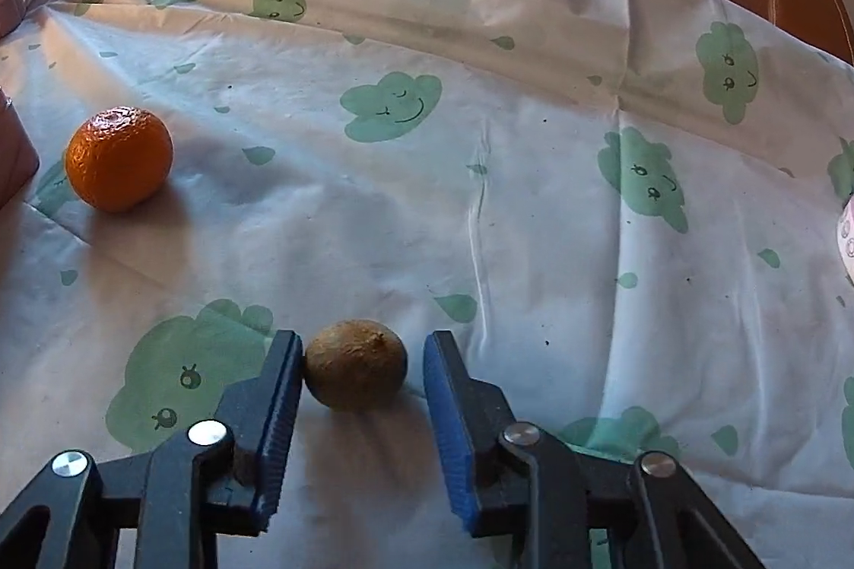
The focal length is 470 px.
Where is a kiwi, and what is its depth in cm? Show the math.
Pixel: (355, 363)
Edge pixels: (355, 319), (355, 410)
Apparent span = 410 − 319 = 91 px
Real span ≈ 2.3 cm
Depth = focal length × real span ÷ apparent span = 470 × 2.3 ÷ 91 = 11.9 cm
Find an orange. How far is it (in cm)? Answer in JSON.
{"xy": [119, 157], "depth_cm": 15.7}
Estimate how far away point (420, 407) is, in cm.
12.1
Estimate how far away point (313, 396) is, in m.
0.11
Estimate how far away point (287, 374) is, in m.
0.10
